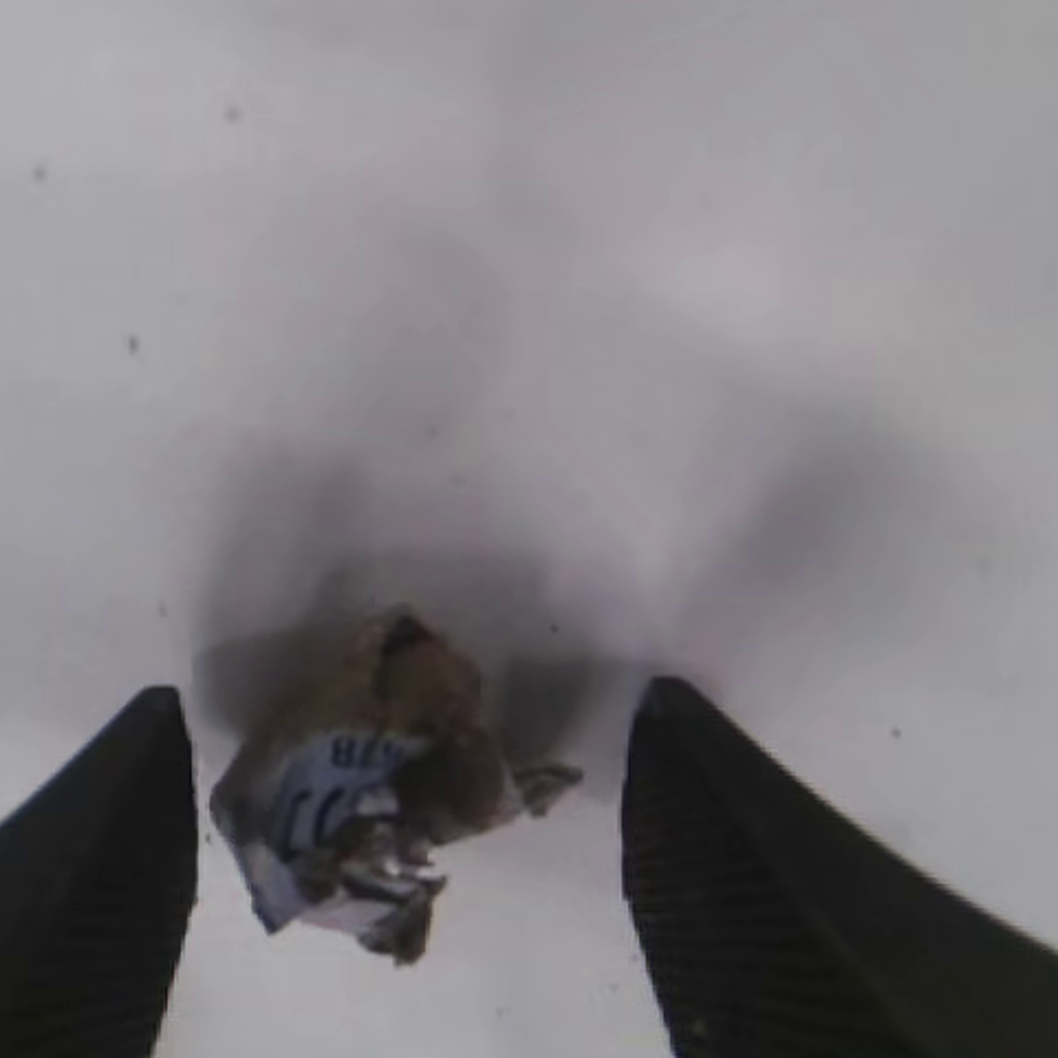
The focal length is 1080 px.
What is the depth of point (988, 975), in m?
0.067
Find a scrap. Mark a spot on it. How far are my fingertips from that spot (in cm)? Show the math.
Where the fingertips would meet: pixel (401, 714), depth ≈ 12.1 cm
Scrap: pixel (353, 805), depth ≈ 10.2 cm
Ahead = object depth − fingertip depth = 10.2 − 12.1 = -1.9 cm
Right of the fingertips ≈ -0.4 cm
Down from the fingertips ≈ 0.4 cm
Straight-line distance = √(ahead² + right² + down²) = √((-1.9)² + (-0.4)² + 0.4²) = 2.0 cm
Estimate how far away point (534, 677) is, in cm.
12.2
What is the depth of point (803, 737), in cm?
12.2
